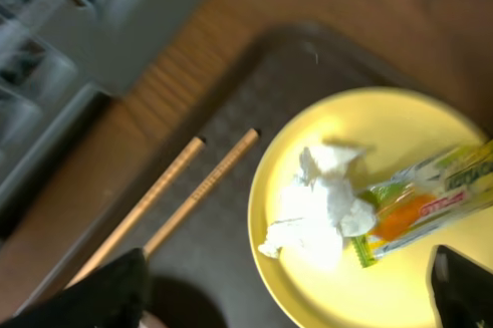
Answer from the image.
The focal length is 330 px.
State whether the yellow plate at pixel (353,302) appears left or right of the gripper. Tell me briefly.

From what I can see, right.

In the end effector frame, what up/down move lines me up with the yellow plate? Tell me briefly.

Nudge it 11.7 centimetres down.

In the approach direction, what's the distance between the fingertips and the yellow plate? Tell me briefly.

9.4 centimetres forward.

